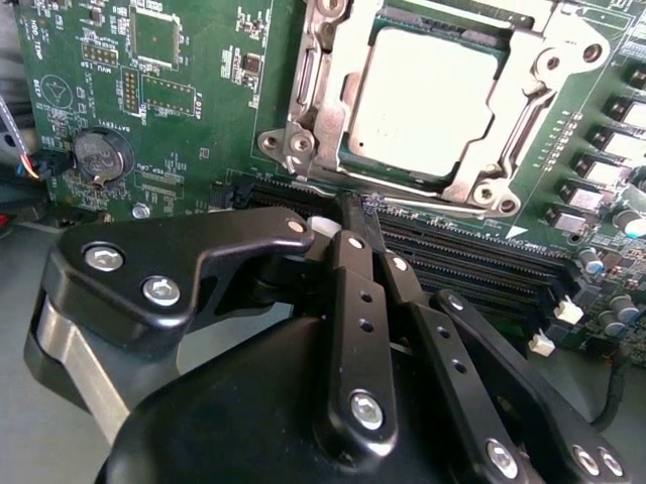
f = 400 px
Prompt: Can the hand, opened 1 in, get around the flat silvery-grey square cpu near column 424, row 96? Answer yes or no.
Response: No

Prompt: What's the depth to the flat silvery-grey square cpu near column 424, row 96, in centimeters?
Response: 12.9 cm

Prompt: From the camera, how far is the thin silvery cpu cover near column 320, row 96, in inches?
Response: 5.3 in

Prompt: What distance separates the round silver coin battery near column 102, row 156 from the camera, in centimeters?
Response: 15.8 cm

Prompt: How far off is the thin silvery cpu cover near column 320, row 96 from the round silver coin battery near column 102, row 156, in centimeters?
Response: 9.2 cm

